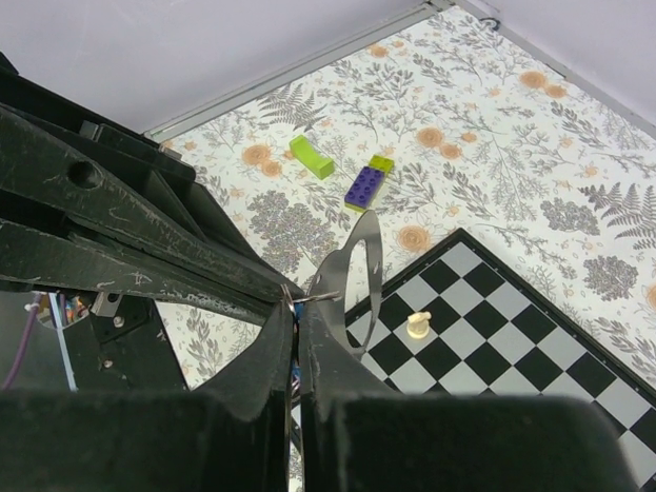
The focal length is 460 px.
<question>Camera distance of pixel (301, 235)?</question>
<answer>About 0.621 m.</answer>
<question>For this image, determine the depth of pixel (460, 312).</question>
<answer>About 0.522 m.</answer>
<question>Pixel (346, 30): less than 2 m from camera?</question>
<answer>Yes.</answer>
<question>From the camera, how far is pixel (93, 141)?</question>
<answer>About 0.152 m.</answer>
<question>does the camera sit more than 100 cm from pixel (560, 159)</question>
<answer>No.</answer>
